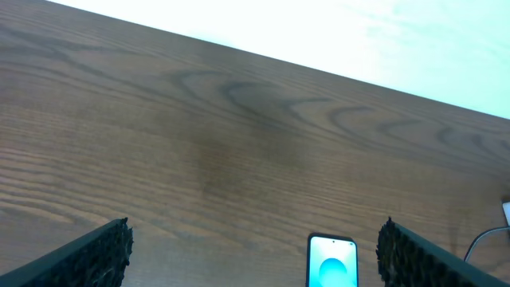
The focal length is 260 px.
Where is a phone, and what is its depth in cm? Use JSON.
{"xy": [331, 257], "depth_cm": 37.4}
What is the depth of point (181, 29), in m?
0.476
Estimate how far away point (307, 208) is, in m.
0.404
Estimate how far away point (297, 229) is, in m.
0.387
